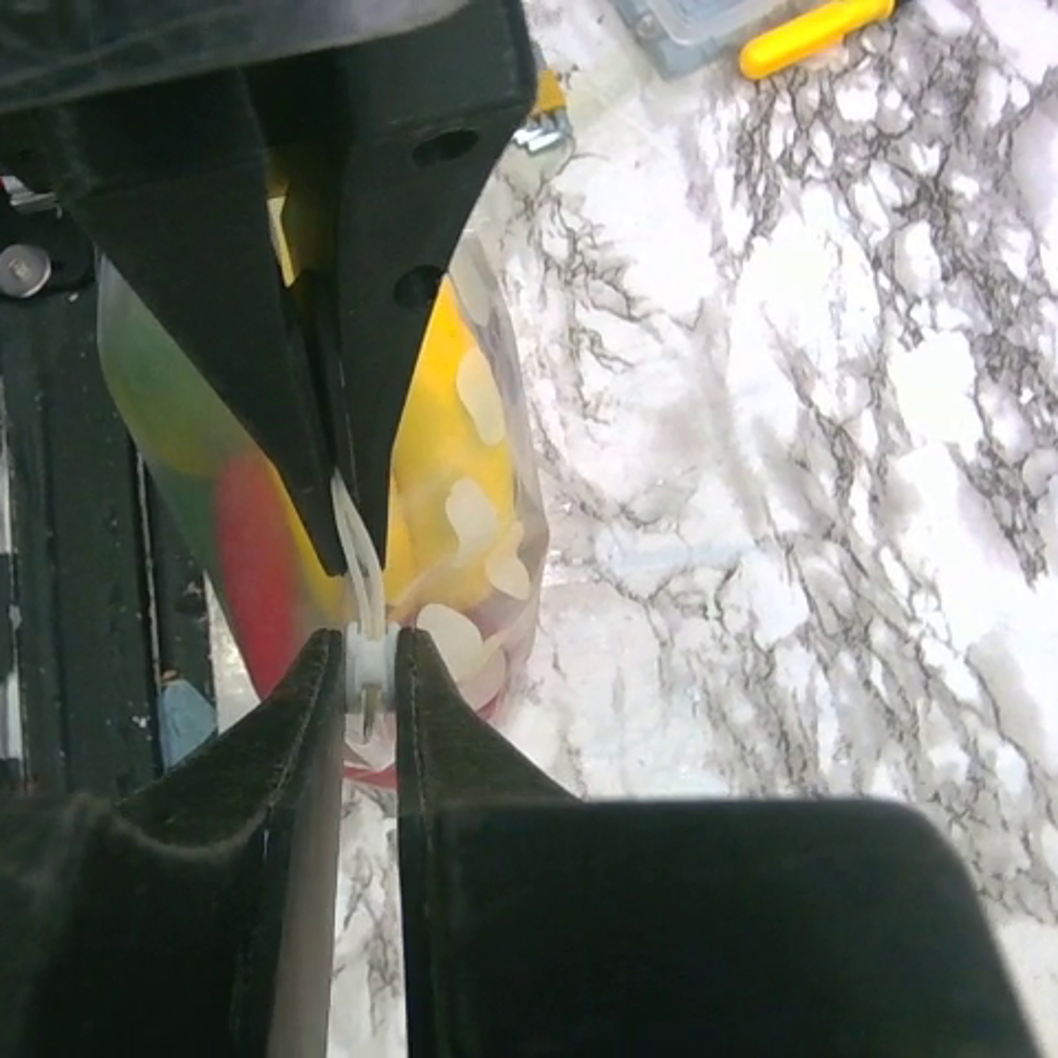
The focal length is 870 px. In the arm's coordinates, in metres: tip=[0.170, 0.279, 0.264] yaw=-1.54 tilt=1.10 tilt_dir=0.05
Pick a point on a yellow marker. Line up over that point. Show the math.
Yellow marker: pixel (781, 56)
Spot straight below the gripper: (420, 702)
Gap right in the picture ~ 0.188 m
Gap up in the picture ~ 0.318 m
Picture right, in the arm's axes = (cos(yaw), sin(yaw)) = (cos(-1.54), sin(-1.54)) = (0.031, -1.000)
Picture up, in the arm's axes = (-sin(yaw), cos(yaw)) = (1.000, 0.031)
Move = gap right * picture right + gap up * picture up = 0.188 * (0.031, -1.000) + 0.318 * (1.000, 0.031) = (0.324, -0.178) m
Target = tip + move = (0.170, 0.279) + (0.324, -0.178) = (0.494, 0.101) m
Length of the move = sqrt(0.324**2 + (-0.178)**2) = 0.370 m
Already lined up (within 0.02 m)? 0.370 >= 0.02, so no
